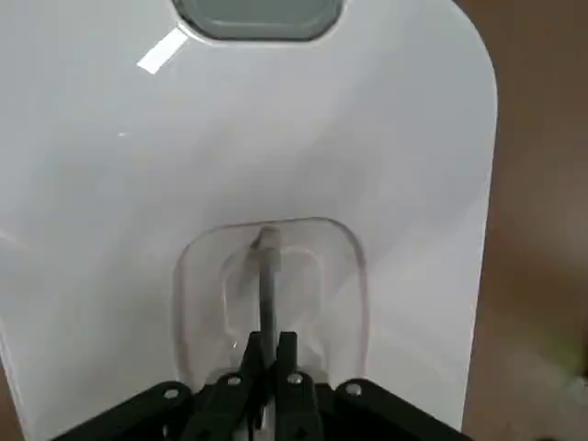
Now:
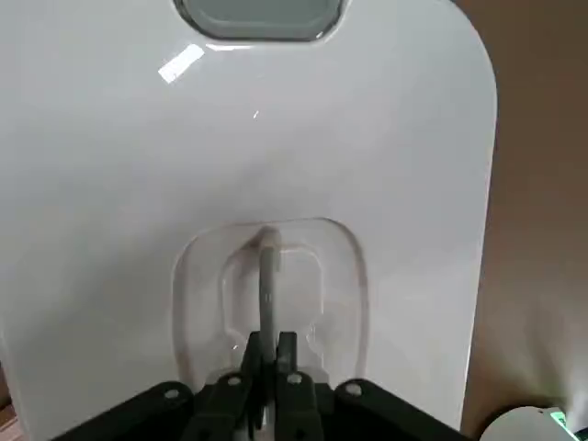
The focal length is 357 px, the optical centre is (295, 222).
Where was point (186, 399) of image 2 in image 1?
on the gripper
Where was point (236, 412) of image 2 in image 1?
on the gripper
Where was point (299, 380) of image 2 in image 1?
on the gripper
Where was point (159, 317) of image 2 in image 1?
[266, 202]
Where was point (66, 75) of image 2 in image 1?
out of view
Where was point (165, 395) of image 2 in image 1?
on the gripper
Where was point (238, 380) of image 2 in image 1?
on the gripper
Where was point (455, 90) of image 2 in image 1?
out of view
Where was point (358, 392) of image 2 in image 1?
on the gripper
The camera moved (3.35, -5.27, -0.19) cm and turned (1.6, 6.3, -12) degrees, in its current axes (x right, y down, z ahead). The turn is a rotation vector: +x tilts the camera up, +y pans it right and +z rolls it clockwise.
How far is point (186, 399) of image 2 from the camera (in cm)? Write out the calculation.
In image 1: it moves with the camera, so can't triangulate
Estimated depth ≈ 10.5 cm
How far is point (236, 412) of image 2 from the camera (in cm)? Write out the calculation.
In image 1: it moves with the camera, so can't triangulate
Estimated depth ≈ 9.4 cm
